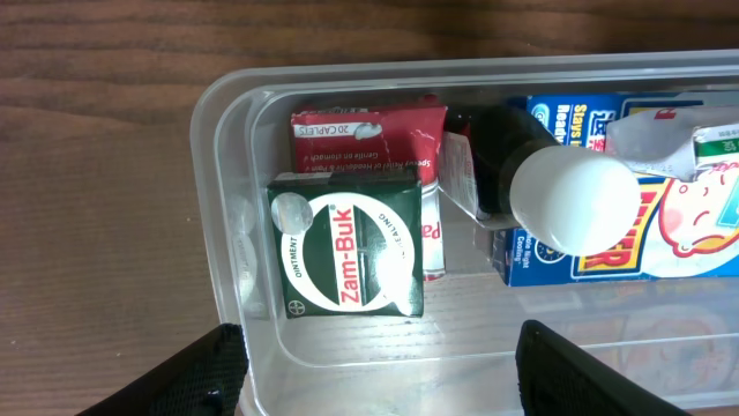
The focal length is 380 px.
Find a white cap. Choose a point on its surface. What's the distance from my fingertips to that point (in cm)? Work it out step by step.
Where the fingertips would meet: at (368, 341), depth ≈ 9.5 cm
White cap: at (575, 195), depth ≈ 10.2 cm
Forward = object depth - fingertip depth = 10.2 - 9.5 = 0.7 cm
Right of the fingertips ≈ 5.7 cm
Down from the fingertips ≈ -3.7 cm
Distance = sqrt(forward^2 + right^2 + down^2) = sqrt(0.7^2 + 5.7^2 + (-3.7)^2) = 6.8 cm
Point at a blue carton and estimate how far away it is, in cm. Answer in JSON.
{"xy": [676, 244], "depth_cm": 20.5}
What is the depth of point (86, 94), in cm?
19.2
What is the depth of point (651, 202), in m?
0.196
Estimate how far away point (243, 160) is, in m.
0.204
